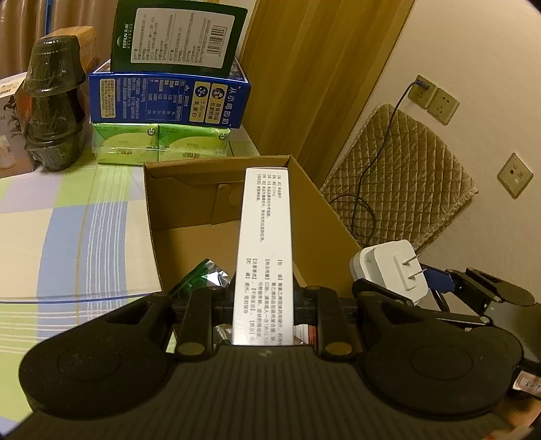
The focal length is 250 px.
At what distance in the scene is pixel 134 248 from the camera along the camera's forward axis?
12.78 inches

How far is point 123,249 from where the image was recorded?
0.319 metres

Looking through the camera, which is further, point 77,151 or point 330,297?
point 77,151

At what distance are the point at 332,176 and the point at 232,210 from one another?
581 mm

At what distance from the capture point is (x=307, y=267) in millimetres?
361

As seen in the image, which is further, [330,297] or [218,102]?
[218,102]

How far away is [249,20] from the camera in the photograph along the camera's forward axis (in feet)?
1.509

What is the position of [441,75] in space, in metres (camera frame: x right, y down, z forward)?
(0.509, -0.407, 0.514)

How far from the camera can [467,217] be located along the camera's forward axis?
530 mm

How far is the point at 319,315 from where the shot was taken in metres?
0.080

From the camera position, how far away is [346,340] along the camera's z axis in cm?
6.3

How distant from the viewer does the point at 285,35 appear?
0.506 meters

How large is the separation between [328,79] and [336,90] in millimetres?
57

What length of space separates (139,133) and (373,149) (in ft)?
2.140

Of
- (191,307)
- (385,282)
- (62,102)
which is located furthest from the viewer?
(62,102)

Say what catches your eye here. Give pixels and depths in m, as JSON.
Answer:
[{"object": "open cardboard carton", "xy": [325, 217], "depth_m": 0.313}, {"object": "foil packet", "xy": [206, 274], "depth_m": 0.279}, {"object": "bench", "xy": [68, 230], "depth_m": 0.300}, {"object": "white medicine box", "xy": [264, 250], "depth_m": 0.109}]

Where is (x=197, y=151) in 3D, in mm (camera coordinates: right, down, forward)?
(-121, -114, 431)

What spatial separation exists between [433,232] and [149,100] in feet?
2.342
